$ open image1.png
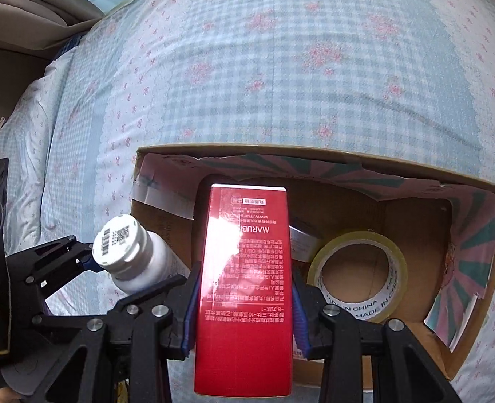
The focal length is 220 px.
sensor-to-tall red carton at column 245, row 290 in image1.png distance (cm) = 9
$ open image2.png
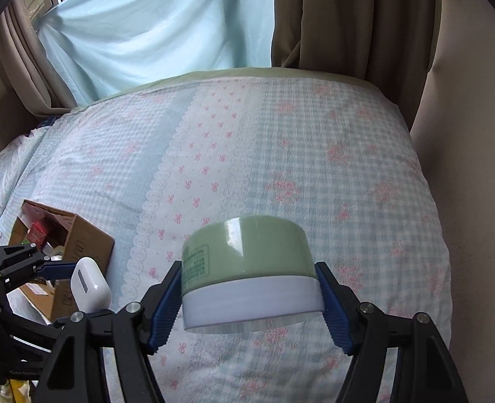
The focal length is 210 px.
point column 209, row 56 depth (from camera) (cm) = 71
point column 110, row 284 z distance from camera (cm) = 27
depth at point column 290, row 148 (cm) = 35
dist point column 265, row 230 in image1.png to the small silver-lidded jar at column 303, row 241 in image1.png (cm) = 8
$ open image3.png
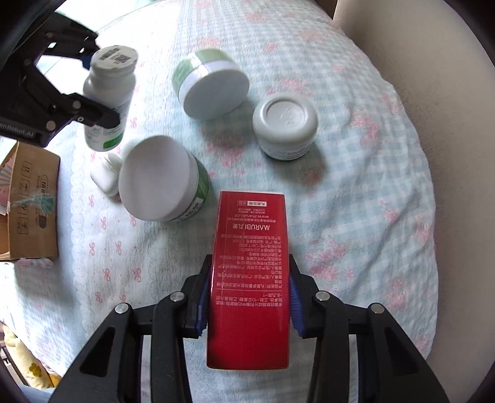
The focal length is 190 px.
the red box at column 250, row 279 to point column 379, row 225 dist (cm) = 16
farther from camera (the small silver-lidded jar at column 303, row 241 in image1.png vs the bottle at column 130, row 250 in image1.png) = small silver-lidded jar
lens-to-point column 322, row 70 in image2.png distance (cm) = 52
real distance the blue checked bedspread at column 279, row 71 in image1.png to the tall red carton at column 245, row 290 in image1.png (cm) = 24
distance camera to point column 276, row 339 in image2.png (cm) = 21
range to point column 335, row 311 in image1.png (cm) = 7
